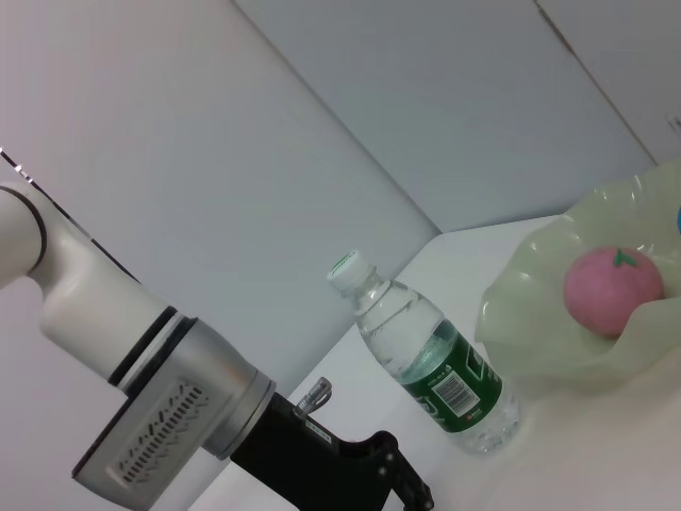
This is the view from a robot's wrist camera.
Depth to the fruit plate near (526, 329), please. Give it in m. around 0.524 metres
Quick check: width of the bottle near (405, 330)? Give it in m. around 0.056 metres
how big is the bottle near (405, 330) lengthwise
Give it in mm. around 180 millimetres
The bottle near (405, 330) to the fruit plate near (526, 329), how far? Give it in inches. around 4.9 inches
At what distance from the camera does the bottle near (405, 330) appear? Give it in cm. around 45.6 centimetres
